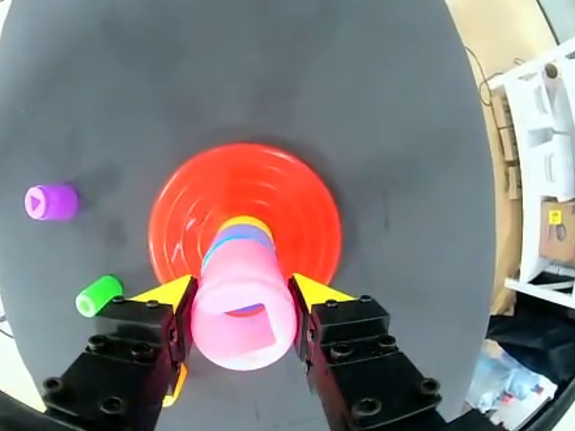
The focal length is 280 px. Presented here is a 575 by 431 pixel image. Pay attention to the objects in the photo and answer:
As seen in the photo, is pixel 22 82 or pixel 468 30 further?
pixel 468 30

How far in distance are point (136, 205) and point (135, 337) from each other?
19.6 centimetres

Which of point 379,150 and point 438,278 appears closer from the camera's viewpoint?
point 379,150

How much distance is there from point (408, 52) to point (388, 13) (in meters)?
0.056

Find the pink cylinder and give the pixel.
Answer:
[243, 325]

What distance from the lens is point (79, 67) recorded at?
20.8cm

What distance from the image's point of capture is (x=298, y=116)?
0.809 feet

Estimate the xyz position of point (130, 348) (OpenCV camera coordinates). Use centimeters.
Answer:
(-4.3, 4.0, 6.4)

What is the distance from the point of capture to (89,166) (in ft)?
0.729

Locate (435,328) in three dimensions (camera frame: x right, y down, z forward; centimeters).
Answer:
(18.6, 14.4, 28.8)

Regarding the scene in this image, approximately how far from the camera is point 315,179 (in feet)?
0.766

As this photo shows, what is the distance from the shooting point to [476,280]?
291 millimetres

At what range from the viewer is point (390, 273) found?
10.69 inches

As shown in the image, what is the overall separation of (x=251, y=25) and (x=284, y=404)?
1.374ft

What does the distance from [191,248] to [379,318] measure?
178mm

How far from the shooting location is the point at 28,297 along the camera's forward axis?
0.219 metres

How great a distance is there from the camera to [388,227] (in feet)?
0.876
